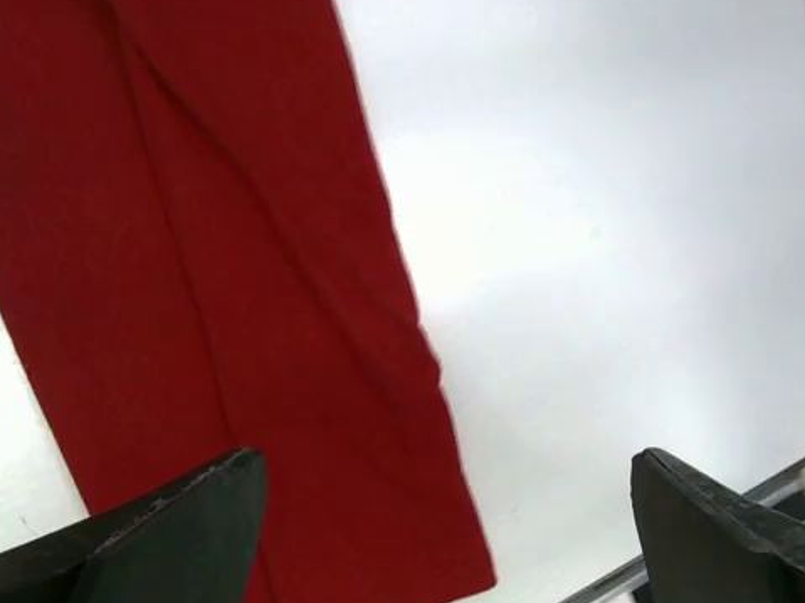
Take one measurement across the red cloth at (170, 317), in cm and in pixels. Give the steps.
Real size ≈ 20.2 cm
Edge pixels: (23, 360), (399, 252)
Size in the image = √((399 − 23)² + (360 − 252)²) = 391 px
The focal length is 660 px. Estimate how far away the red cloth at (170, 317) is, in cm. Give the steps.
Distance from the camera = focal length × real size ÷ size in the image = 660 × 20.2 ÷ 391 = 34.1 cm
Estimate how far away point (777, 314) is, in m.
0.544
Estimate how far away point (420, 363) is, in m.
0.404
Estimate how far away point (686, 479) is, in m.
0.118
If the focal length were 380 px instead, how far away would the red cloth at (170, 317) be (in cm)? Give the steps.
Distance from the camera = focal length × real size ÷ size in the image = 380 × 20.2 ÷ 391 = 19.6 cm
